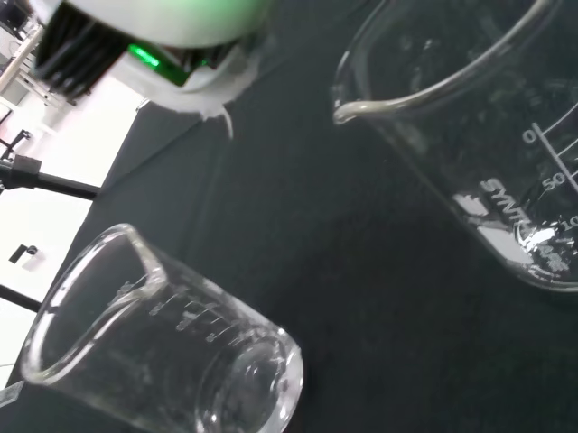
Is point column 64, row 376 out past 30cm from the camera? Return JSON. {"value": false}
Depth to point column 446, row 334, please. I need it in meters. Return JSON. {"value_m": 0.211}
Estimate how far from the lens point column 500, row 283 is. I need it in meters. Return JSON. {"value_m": 0.208}
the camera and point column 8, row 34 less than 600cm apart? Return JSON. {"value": true}
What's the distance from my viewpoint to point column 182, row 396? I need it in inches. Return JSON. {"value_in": 8.7}
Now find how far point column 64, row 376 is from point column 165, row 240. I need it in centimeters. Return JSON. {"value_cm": 25.1}
